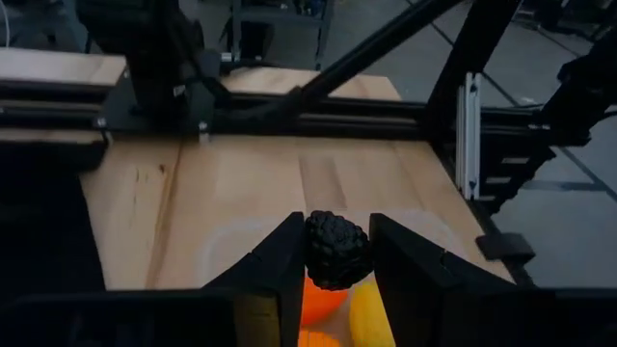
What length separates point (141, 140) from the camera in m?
0.362

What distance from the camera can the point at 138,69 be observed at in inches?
12.90

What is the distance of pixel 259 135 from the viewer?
1.318ft

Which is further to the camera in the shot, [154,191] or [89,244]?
[154,191]

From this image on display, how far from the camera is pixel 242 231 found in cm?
29.4

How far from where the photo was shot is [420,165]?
40.8 centimetres

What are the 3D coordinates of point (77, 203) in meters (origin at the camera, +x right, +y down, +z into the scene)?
(-0.209, 0.025, 0.278)

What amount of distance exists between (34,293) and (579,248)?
1.969 metres

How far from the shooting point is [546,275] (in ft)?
4.389

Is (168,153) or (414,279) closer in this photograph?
(414,279)

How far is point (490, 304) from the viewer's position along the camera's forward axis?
47 mm

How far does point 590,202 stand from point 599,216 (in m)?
0.105

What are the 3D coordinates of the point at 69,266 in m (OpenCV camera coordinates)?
(-0.188, 0.071, 0.242)

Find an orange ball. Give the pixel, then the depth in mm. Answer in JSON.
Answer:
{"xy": [319, 301], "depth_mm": 220}

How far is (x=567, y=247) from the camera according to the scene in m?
1.475

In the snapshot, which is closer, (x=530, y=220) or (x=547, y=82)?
(x=530, y=220)

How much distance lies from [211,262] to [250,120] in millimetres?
189

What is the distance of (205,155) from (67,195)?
0.135 m
